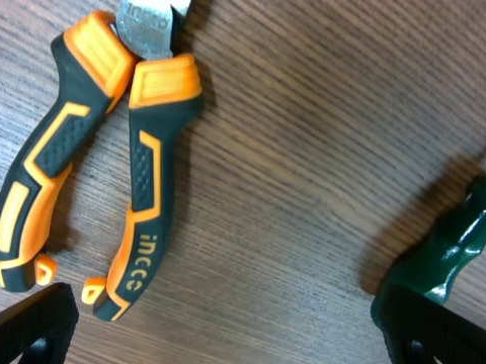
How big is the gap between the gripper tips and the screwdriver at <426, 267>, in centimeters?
8.0 centimeters.
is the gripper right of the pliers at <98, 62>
Yes.
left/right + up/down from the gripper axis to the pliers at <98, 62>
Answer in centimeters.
Left: 3.4 centimeters, up: 6.3 centimeters.
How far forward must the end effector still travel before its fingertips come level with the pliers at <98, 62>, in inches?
0.8 inches.
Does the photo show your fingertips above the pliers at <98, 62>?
No.
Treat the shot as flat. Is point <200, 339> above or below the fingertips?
Below.
